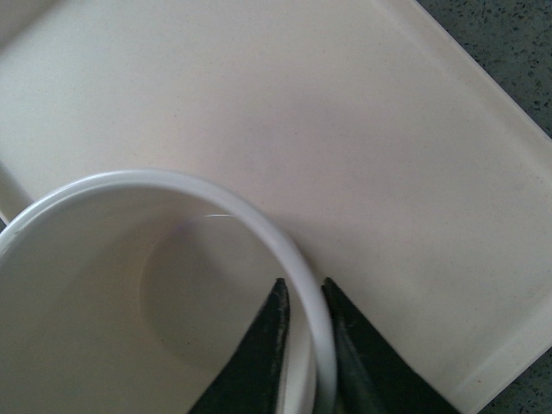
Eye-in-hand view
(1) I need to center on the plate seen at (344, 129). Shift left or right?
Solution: right
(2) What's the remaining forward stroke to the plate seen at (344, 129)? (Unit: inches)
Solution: 3.8
